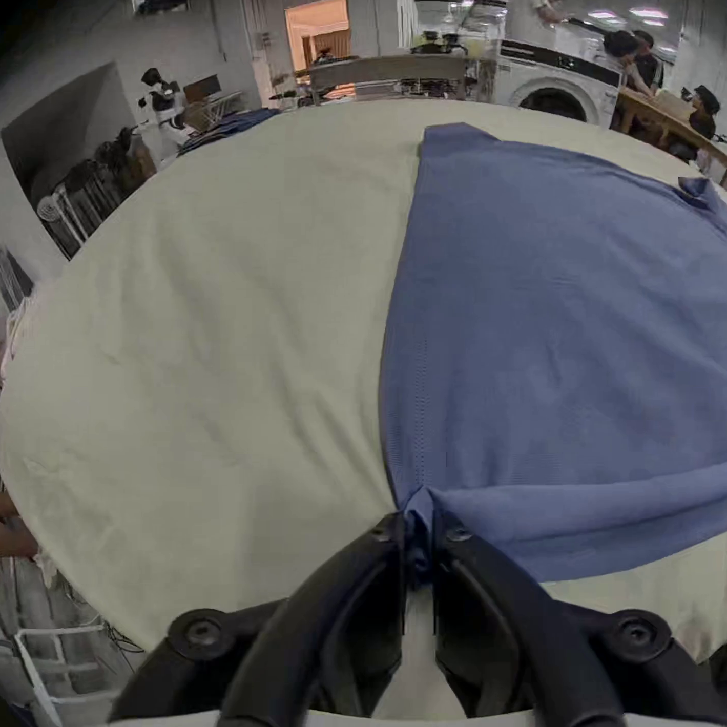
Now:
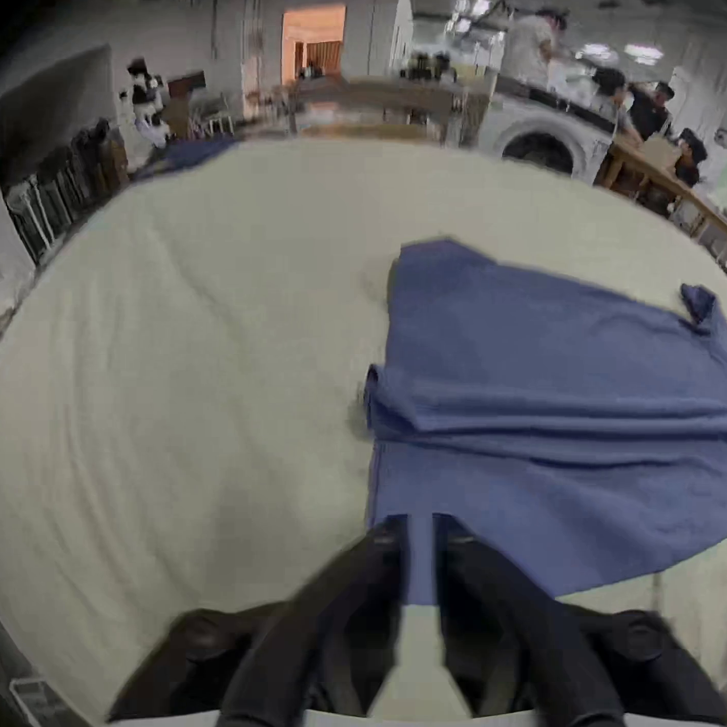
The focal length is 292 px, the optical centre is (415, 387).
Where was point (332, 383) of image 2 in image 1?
[385, 178]
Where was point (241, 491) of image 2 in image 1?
[314, 220]
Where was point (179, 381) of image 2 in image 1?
[268, 195]
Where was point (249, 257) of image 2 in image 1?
[315, 149]
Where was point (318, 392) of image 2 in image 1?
[375, 182]
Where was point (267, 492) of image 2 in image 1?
[336, 217]
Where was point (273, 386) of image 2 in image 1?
[343, 183]
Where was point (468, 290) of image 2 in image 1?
[480, 147]
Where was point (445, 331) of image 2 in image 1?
[465, 161]
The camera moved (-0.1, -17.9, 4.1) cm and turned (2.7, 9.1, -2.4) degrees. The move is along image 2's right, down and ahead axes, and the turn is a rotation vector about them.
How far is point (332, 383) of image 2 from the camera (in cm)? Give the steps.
In image 1: (385, 178)
Lens distortion: too large to triangulate
Depth by eye ≈ 18.3 cm
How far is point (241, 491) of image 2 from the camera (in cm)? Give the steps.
In image 1: (314, 220)
Lens distortion: too large to triangulate
Depth by eye ≈ 13.9 cm
